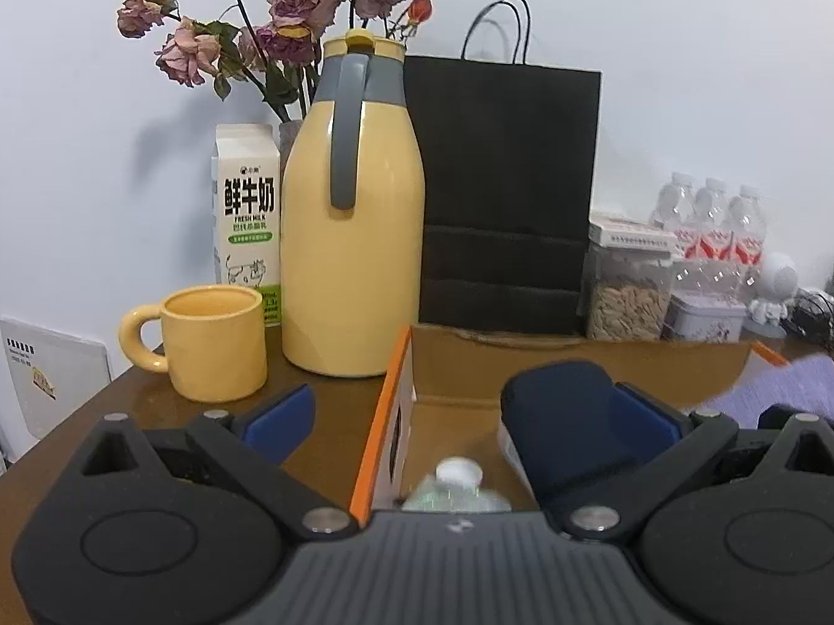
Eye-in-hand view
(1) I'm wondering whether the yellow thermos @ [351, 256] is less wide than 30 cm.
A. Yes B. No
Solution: A
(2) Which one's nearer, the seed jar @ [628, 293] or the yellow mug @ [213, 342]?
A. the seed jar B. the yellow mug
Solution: B
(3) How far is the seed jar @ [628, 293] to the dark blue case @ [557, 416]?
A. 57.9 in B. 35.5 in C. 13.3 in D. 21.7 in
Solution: C
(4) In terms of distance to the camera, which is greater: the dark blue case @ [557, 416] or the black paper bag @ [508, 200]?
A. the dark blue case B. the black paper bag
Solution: B
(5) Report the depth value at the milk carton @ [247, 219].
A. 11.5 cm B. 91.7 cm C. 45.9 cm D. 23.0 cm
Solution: C
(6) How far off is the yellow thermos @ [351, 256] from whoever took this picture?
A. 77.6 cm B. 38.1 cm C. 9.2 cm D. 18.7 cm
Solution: B
